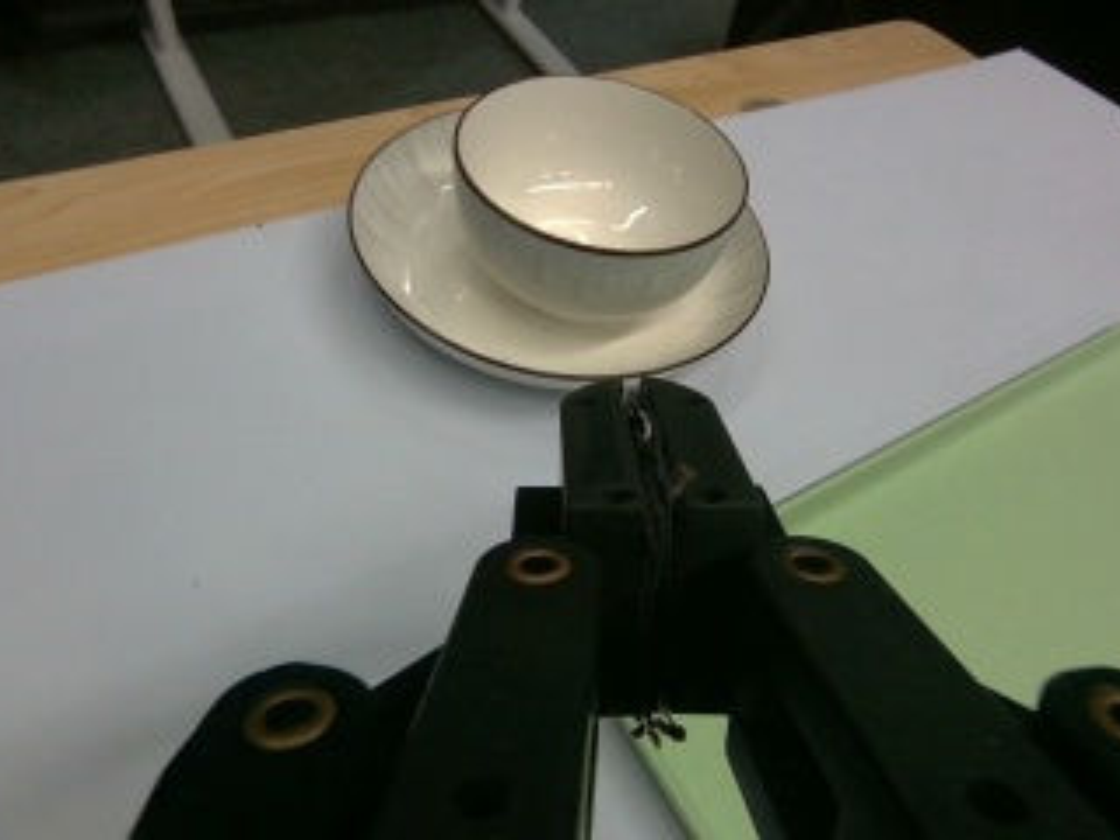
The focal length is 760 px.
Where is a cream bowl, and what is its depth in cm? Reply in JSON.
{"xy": [600, 169], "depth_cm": 33.1}
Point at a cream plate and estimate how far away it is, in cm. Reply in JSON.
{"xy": [495, 334], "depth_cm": 31.1}
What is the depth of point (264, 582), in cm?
24.3
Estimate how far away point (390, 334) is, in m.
0.32
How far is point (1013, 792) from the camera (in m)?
0.05
